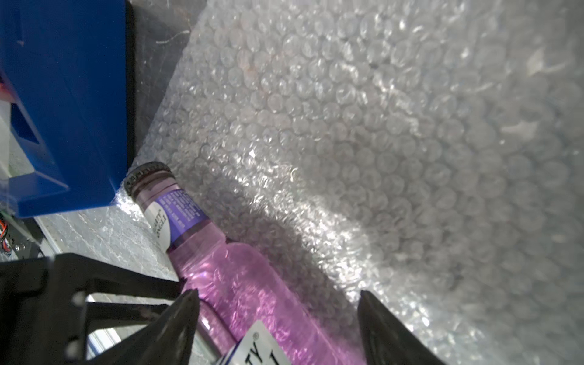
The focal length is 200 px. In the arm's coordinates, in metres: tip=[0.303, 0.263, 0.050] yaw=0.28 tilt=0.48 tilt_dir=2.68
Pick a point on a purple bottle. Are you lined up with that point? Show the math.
Purple bottle: pixel (244, 293)
Spot straight below the gripper: (305, 258)
Offset right in the image ~ -0.027 m
Offset up in the image ~ -0.009 m
Image right, in the arm's axes = (cos(yaw), sin(yaw)) = (cos(0.28), sin(0.28)) = (0.961, 0.276)
Image up, in the arm's axes = (-sin(yaw), cos(yaw)) = (-0.276, 0.961)
Move = offset right * image right + offset up * image up = -0.027 * (0.961, 0.276) + (-0.009) * (-0.276, 0.961) = (-0.023, -0.016) m
Goal = tip + move = (0.303, 0.263) + (-0.023, -0.016) = (0.280, 0.247) m
Length of the move = sqrt((-0.023)**2 + (-0.016)**2) = 0.028 m
Lined up (within 0.02 m)? 0.028 >= 0.02, so no
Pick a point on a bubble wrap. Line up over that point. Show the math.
Bubble wrap: pixel (370, 133)
Spot straight below the gripper: (305, 258)
Offset right in the image ~ 0.033 m
Offset up in the image ~ 0.073 m
Image right, in the arm's axes = (cos(yaw), sin(yaw)) = (cos(0.28), sin(0.28)) = (0.961, 0.276)
Image up, in the arm's axes = (-sin(yaw), cos(yaw)) = (-0.276, 0.961)
Move = offset right * image right + offset up * image up = 0.033 * (0.961, 0.276) + 0.073 * (-0.276, 0.961) = (0.012, 0.079) m
Goal = tip + move = (0.303, 0.263) + (0.012, 0.079) = (0.315, 0.342) m
Length of the move = sqrt(0.012**2 + 0.079**2) = 0.080 m
Lined up before the move (within 0.02 m)? 0.080 >= 0.02, so no
